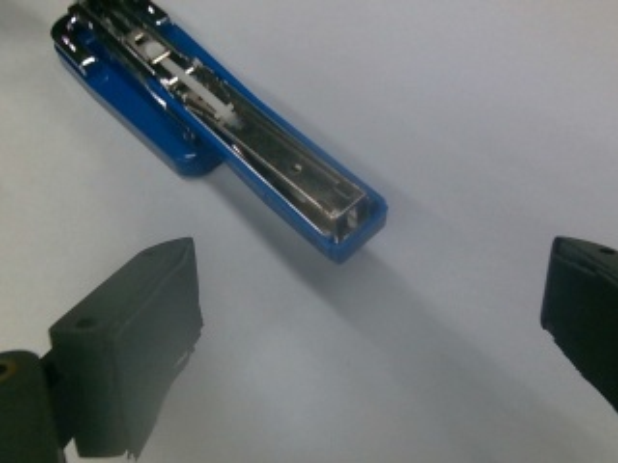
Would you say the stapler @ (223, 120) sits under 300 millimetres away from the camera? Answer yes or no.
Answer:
yes
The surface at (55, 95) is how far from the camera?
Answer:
222 millimetres
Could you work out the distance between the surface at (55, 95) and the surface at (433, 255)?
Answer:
205 millimetres
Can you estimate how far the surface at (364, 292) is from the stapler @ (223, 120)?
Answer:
81 millimetres
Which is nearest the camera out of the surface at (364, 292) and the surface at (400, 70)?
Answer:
the surface at (364, 292)
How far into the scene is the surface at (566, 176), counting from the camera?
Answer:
162 millimetres
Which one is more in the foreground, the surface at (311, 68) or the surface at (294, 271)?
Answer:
the surface at (294, 271)
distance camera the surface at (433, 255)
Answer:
154 millimetres
